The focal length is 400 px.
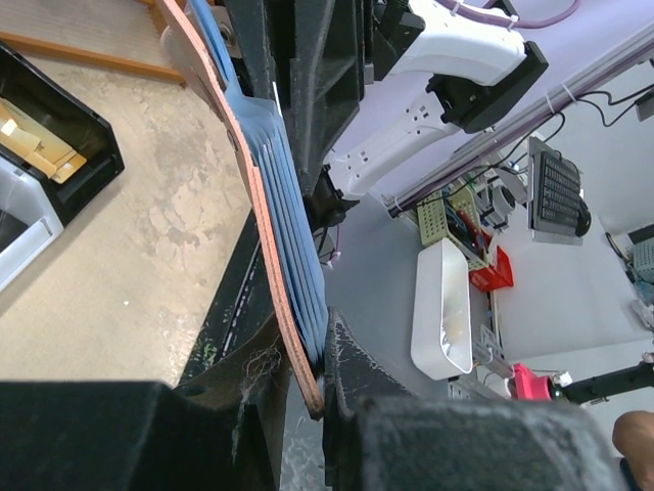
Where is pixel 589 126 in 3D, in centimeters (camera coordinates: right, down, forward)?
(158.3, -75.5, 242.1)

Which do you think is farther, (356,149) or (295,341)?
(356,149)

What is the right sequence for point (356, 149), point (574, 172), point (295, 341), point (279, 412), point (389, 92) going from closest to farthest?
1. point (279, 412)
2. point (295, 341)
3. point (356, 149)
4. point (389, 92)
5. point (574, 172)

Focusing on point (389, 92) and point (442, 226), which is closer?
point (389, 92)

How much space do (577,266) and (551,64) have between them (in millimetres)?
2659

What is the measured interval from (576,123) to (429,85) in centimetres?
242.4

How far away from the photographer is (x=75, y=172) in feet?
1.590

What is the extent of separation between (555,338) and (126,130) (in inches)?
118.20

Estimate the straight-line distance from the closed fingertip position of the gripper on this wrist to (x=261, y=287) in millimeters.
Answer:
487

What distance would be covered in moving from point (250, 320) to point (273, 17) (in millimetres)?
479

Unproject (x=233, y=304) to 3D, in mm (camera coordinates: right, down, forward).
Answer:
(-144, 80, 579)

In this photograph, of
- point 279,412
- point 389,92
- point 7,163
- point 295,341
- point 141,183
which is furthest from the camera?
point 389,92

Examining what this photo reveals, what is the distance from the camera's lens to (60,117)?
474mm

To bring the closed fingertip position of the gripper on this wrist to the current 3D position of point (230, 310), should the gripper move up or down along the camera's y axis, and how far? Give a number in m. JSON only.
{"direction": "down", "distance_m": 0.063}

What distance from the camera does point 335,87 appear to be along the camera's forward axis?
19.3 cm

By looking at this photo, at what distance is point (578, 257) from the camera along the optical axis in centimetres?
297.8

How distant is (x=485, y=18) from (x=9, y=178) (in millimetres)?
489

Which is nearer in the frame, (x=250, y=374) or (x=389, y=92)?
(x=250, y=374)

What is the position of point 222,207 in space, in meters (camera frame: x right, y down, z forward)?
(-0.178, -0.068, 0.644)

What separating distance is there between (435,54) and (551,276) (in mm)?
3169

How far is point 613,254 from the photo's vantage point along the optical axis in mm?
2786

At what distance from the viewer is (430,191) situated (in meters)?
0.973

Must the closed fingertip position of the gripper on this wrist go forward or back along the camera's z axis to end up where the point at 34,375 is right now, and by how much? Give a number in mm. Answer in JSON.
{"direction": "forward", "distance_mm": 232}

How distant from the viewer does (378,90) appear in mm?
831

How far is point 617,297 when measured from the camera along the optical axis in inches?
102.79

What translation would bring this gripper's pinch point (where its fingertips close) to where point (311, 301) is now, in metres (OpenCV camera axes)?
(0.003, -0.011, -0.042)

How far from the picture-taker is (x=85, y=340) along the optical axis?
42.3 centimetres
